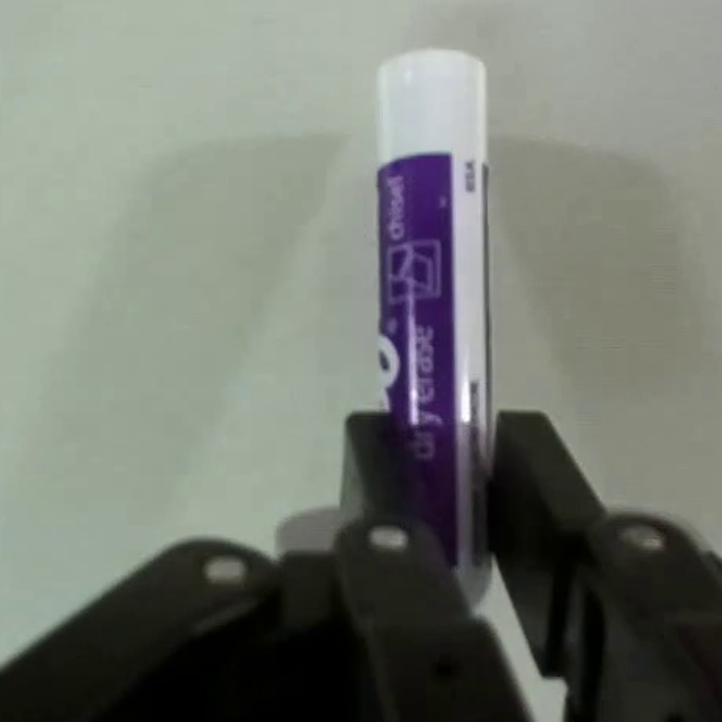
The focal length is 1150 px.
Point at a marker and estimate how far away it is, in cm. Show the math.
Location: (433, 255)
Endpoints: (378, 324), (487, 321)
Apparent span = sqrt((487 - 378)^2 + (324 - 321)^2) = 109 px
Real span ≈ 1.6 cm
Depth = focal length * real span / apparent span = 1150 * 1.6 / 109 = 16.9 cm
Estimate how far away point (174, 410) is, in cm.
21.1
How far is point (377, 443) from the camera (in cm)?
15.7
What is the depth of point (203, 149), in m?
0.21
